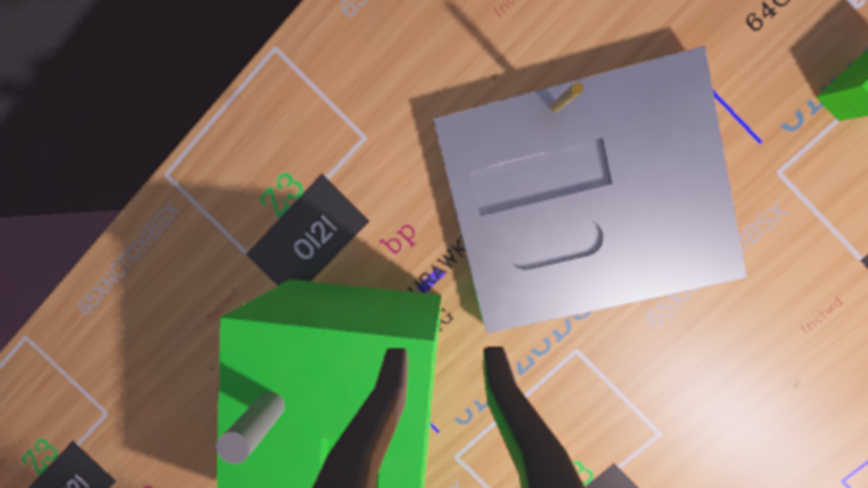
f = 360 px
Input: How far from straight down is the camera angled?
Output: 10 degrees
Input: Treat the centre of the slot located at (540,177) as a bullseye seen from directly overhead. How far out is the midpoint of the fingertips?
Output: 9 cm
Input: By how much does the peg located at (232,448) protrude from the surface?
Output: 3 cm
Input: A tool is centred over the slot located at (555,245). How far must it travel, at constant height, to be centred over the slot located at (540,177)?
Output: 5 cm
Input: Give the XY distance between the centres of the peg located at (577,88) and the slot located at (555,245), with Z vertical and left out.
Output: 9 cm
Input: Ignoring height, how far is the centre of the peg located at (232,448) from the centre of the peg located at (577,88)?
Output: 23 cm
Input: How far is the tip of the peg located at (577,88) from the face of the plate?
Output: 4 cm
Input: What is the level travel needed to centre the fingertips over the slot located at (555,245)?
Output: 7 cm
